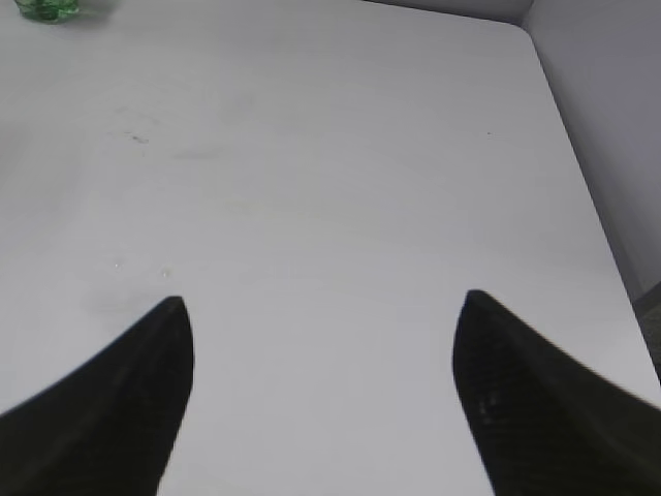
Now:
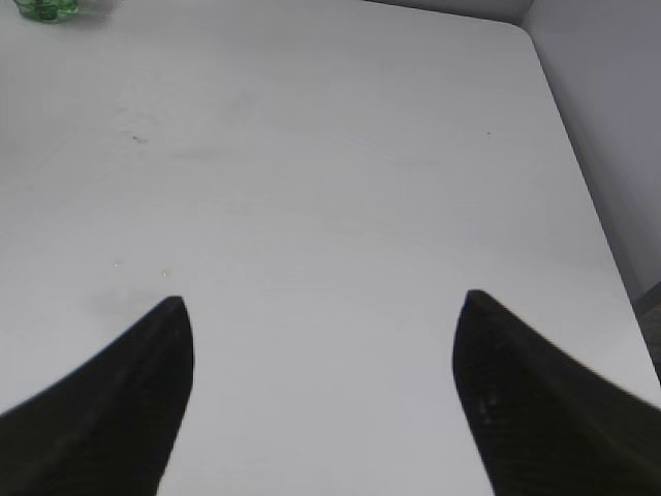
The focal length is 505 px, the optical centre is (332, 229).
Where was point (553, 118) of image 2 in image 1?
[553, 118]
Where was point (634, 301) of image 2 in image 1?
[634, 301]
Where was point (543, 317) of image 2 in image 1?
[543, 317]
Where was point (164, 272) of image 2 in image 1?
[164, 271]
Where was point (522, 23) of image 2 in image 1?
[522, 23]
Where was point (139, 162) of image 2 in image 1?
[139, 162]
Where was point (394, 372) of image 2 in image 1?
[393, 372]
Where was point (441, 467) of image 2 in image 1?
[440, 467]
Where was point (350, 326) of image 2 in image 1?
[349, 325]
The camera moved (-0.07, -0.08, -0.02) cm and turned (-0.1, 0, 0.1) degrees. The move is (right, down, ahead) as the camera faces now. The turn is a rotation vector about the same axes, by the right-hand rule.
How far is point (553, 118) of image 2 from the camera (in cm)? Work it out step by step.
Match in image 1: (553, 118)
Lens distortion: small
Corrected for the turn = (553, 118) rotated by (0.1, 0, -0.1) degrees = (553, 117)
Parallax in y = 117 - 118 = -1 px, too small to triangulate
Depth ≈ 52.3 cm
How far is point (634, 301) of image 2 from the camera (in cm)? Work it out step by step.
Match in image 1: (634, 301)
Lens distortion: small
Corrected for the turn = (634, 301) rotated by (0.1, 0, -0.1) degrees = (634, 300)
Parallax in y = 300 - 301 = -1 px, too small to triangulate
Depth ≈ 42.5 cm
